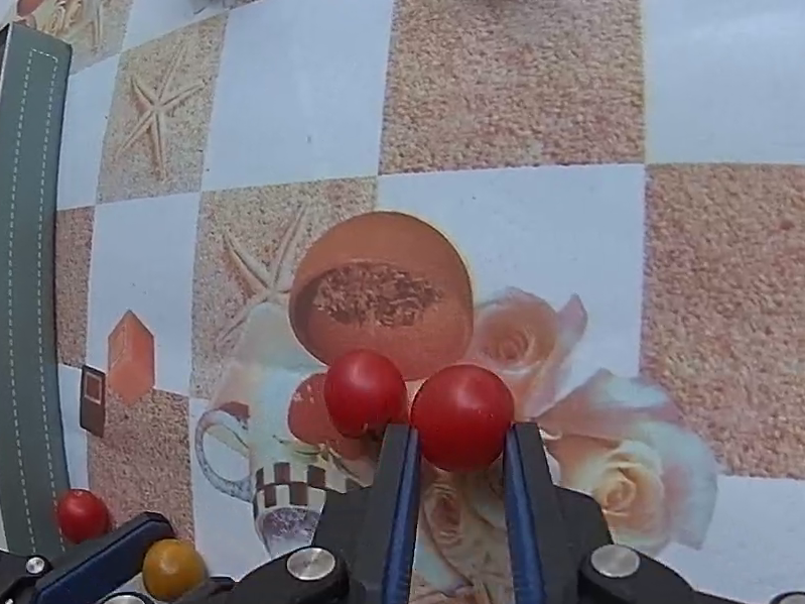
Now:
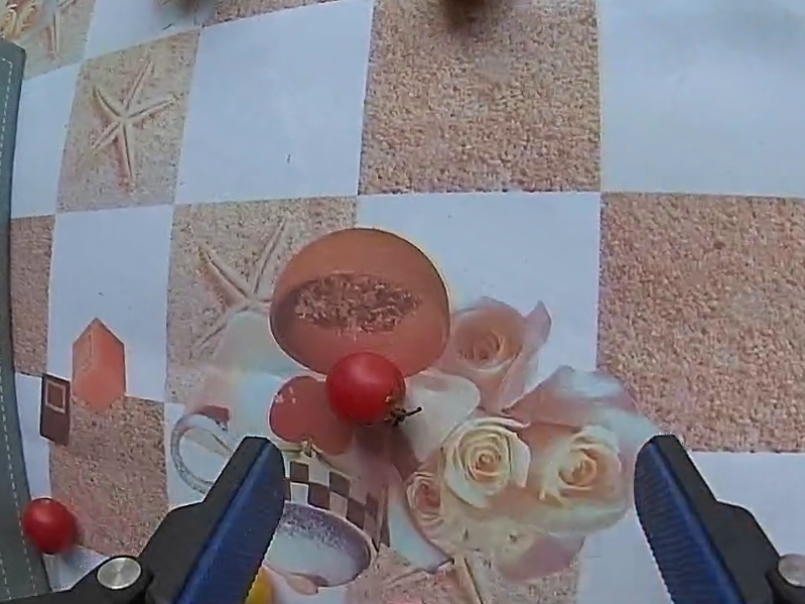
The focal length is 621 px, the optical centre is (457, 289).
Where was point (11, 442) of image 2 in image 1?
[51, 432]
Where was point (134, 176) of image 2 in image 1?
[165, 164]
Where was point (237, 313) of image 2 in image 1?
[257, 304]
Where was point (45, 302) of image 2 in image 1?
[85, 293]
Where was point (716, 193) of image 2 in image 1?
[783, 162]
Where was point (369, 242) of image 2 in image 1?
[389, 227]
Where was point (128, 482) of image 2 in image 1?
[156, 477]
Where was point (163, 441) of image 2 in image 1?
[188, 436]
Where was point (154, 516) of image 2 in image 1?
[179, 514]
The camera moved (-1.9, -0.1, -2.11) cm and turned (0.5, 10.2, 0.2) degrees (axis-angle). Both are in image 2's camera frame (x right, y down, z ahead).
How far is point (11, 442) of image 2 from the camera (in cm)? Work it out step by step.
Same point in image 1: (51, 432)
Lens distortion: too large to triangulate
Estimated depth: about 19.4 cm
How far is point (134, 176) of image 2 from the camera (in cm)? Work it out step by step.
Same point in image 1: (165, 164)
Lens distortion: too large to triangulate
Estimated depth: about 19.0 cm
